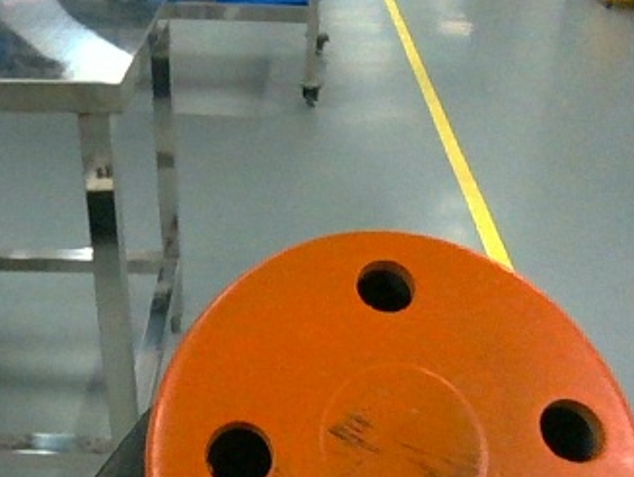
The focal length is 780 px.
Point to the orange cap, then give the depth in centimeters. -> (403, 464), 6.6 centimeters
